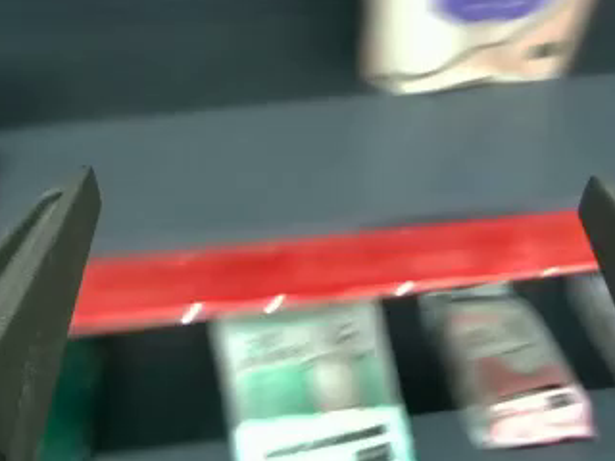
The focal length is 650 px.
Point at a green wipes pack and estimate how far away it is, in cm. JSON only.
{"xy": [304, 358], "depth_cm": 67.0}
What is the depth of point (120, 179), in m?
0.408
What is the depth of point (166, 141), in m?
0.439
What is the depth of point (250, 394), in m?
0.652
